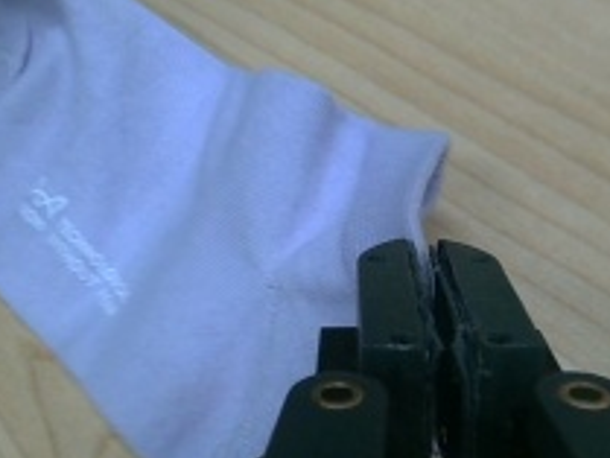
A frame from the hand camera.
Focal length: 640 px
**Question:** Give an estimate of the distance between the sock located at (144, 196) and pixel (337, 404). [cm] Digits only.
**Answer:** 9.9

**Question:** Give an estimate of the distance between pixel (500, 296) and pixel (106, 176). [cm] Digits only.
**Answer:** 11.0

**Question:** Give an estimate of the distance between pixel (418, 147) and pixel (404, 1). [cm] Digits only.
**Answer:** 8.7

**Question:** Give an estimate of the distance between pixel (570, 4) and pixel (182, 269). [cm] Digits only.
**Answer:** 13.6

